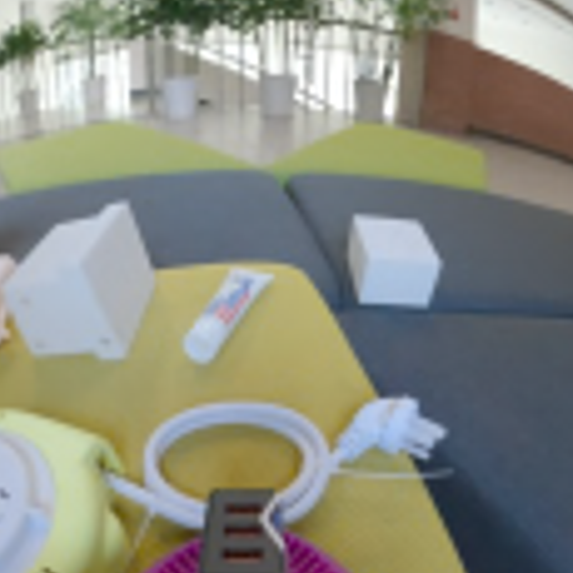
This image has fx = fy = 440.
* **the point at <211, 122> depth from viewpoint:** 3.62 m
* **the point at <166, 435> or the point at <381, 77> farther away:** the point at <381, 77>
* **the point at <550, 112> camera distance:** 4.49 m
